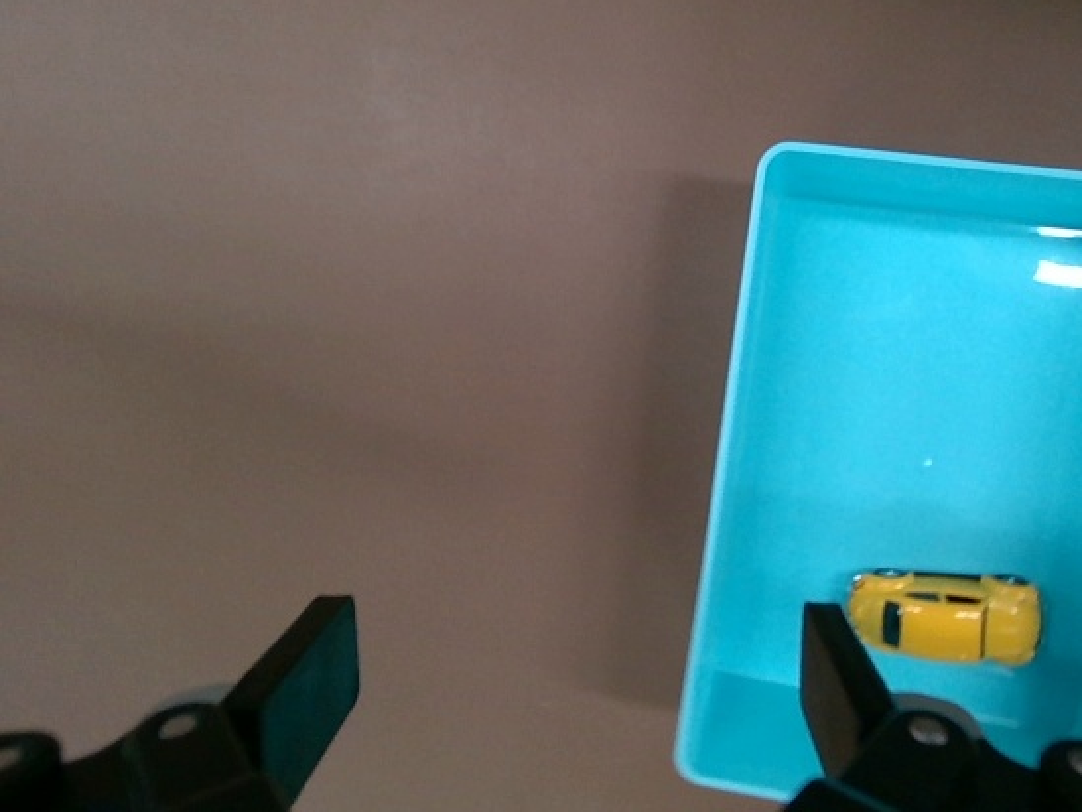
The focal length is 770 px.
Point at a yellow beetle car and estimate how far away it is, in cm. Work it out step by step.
Location: (939, 615)
Edge pixels: (942, 659), (948, 574)
Size in the image = sqrt((948 - 942)^2 + (659 - 574)^2) = 85 px
True size: about 4.7 cm
Distance from the camera = focal length * true size / size in the image = 770 * 4.7 / 85 = 42.6 cm
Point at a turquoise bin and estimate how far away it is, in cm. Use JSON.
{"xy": [996, 363], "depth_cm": 44.3}
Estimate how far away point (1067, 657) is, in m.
0.446
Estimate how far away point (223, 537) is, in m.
0.525
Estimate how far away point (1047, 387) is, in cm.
43.9
